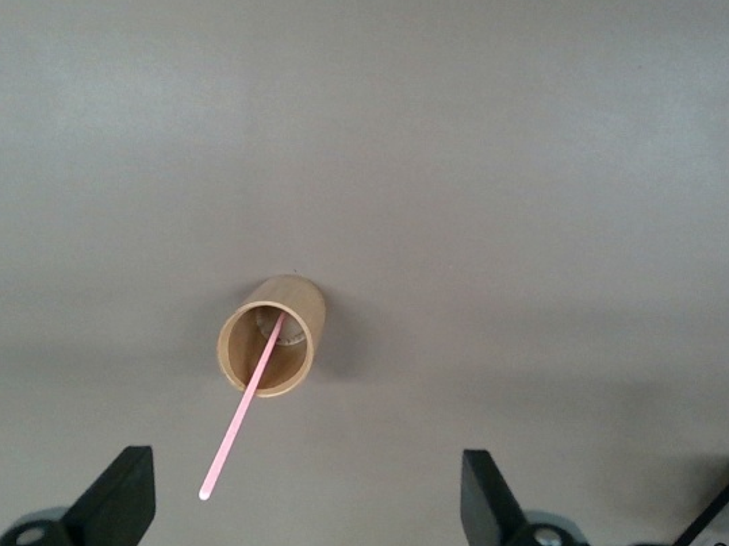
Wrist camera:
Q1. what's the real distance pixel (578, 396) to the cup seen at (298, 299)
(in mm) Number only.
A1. 319

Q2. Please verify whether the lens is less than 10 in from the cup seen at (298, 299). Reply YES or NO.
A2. NO

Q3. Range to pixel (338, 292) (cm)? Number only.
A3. 54

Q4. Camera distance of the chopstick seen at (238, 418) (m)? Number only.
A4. 0.39

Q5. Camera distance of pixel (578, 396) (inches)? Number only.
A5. 22

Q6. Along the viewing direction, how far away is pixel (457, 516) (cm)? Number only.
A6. 59

